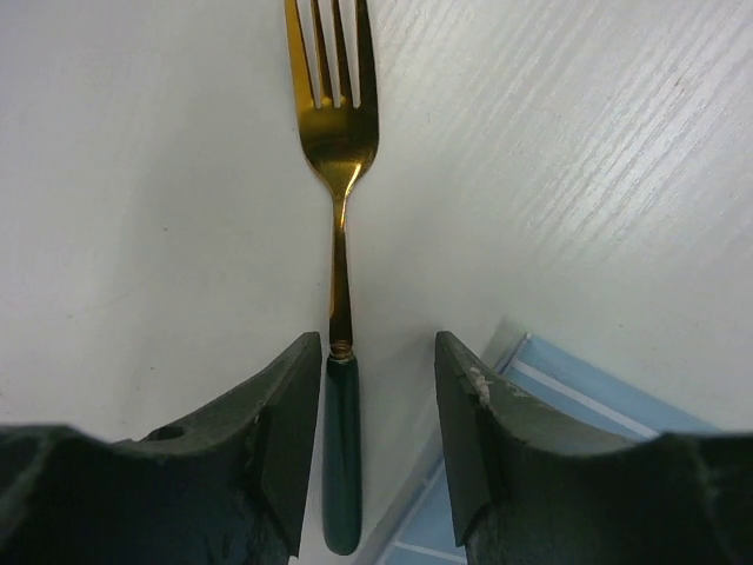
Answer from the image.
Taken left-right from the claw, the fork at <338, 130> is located 1.0 cm to the left.
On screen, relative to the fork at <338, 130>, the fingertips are lower.
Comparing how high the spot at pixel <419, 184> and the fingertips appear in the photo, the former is higher.
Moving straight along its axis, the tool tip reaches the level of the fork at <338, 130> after 3.6 cm.
